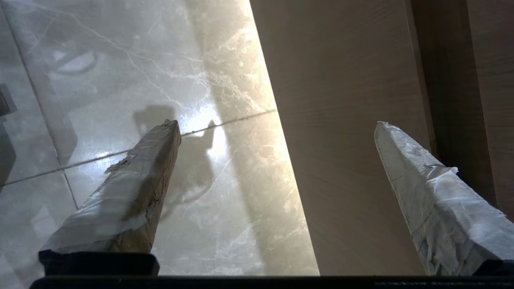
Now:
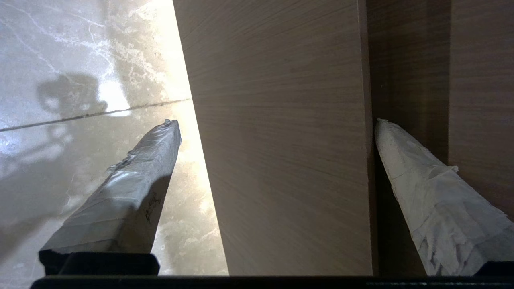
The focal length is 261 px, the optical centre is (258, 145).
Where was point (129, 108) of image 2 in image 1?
[222, 123]
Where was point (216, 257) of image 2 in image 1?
[300, 255]
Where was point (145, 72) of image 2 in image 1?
[233, 92]
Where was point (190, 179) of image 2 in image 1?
[274, 182]
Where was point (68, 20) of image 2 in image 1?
[178, 60]
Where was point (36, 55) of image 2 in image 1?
[158, 90]
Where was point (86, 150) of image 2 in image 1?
[193, 159]
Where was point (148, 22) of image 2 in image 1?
[233, 51]
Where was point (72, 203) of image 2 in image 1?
[185, 202]
